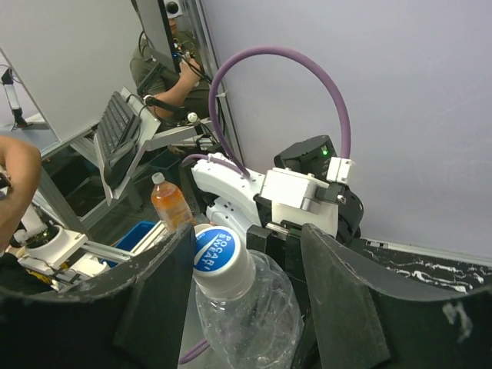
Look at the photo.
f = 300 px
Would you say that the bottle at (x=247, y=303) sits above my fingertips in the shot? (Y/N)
N

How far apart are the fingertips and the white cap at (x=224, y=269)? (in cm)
around 2.3cm

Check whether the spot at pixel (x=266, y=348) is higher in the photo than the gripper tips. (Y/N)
N

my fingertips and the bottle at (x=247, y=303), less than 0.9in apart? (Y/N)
N

